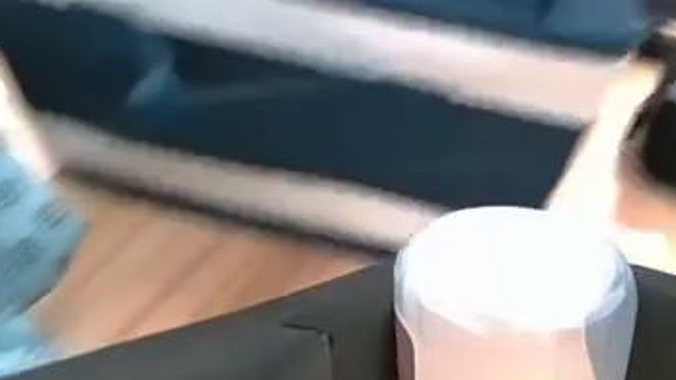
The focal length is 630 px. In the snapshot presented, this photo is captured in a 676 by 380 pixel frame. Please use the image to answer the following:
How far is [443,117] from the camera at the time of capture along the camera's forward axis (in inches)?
9.38

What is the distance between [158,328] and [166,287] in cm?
2.4

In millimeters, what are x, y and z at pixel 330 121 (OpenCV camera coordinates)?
(-2, -27, 255)

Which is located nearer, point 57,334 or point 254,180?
point 57,334

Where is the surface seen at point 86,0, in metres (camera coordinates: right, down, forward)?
(-0.094, -0.072, 0.259)

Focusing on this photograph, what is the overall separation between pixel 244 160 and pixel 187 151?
26 mm

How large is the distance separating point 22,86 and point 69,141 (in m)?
0.03

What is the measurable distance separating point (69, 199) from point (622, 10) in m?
0.27

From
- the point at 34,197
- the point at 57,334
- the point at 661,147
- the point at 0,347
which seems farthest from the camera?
the point at 661,147

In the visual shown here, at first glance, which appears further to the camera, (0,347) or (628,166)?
(628,166)

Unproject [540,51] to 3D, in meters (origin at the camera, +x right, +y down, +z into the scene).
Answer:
(0.071, -0.048, 0.211)

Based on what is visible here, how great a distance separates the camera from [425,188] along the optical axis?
26.5 cm

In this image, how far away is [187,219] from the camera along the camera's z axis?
12.63 inches

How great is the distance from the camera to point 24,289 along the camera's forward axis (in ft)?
0.71

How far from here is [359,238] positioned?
11.63 inches

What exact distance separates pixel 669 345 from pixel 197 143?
0.790 ft

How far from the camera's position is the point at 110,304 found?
0.27 m

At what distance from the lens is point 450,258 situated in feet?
0.29

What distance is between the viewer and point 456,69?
8.62 inches

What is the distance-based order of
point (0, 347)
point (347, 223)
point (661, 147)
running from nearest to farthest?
point (0, 347), point (347, 223), point (661, 147)

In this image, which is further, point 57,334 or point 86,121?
point 86,121

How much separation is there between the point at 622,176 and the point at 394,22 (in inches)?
10.12

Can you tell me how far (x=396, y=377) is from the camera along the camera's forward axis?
8.6cm
